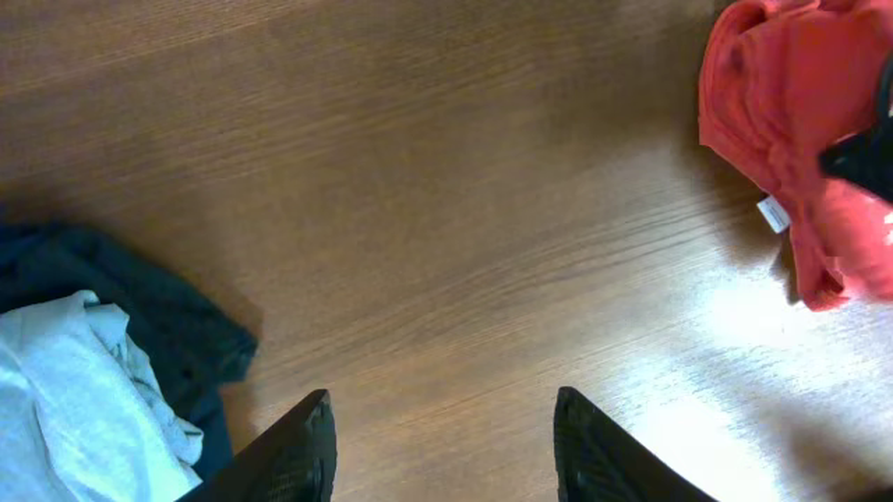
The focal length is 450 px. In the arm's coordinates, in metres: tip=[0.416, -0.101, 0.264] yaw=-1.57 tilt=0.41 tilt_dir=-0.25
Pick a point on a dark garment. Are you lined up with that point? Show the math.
Dark garment: at (60, 258)
Where the gripper would land: (410, 272)
Offset right in the picture ≈ -0.219 m
Offset up in the picture ≈ 0.015 m
Picture right, in the arm's axes = (cos(yaw), sin(yaw)) = (cos(-1.57), sin(-1.57)) = (0.001, -1.000)
Picture up, in the arm's axes = (-sin(yaw), cos(yaw)) = (1.000, 0.001)
Move = offset right × picture right + offset up × picture up = -0.219 × (0.001, -1.000) + 0.015 × (1.000, 0.001) = (0.015, 0.219) m
New position = tip + move = (0.416, -0.101) + (0.015, 0.219) = (0.431, 0.118) m
Distance to move = √(0.015² + 0.219²) = 0.220 m
Lined up (within 0.02 m)? 0.220 ≥ 0.02, so no
